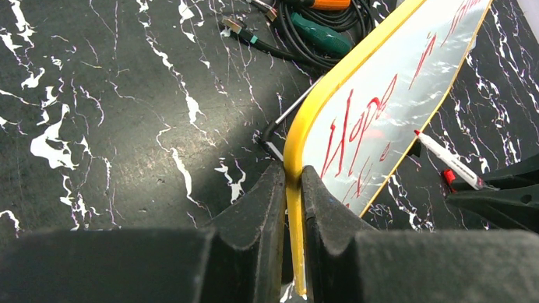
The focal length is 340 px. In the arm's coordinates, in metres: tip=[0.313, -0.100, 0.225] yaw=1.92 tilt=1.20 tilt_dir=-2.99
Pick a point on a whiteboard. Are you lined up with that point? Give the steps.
Whiteboard: pixel (301, 134)
Where the gripper would land if it went straight down: (197, 198)
Offset right in the picture ≈ -0.011 m (measured parallel to the ground, though from here the point appears right of the landing spot)
Offset up in the picture ≈ 0.007 m
Picture right, in the arm's axes = (cos(yaw), sin(yaw)) = (cos(1.92), sin(1.92)) = (-0.342, 0.940)
Picture up, in the arm's axes = (-sin(yaw), cos(yaw)) = (-0.940, -0.342)
Move = offset right · picture right + offset up · picture up = -0.011 · (-0.342, 0.940) + 0.007 · (-0.940, -0.342) = (-0.003, -0.013) m
Target = tip + move = (0.313, -0.100) + (-0.003, -0.013) = (0.310, -0.113) m
Distance to move = √((-0.003)² + (-0.013)²) = 0.013 m
Lined up (within 0.02 m)? 0.013 < 0.02, so yes
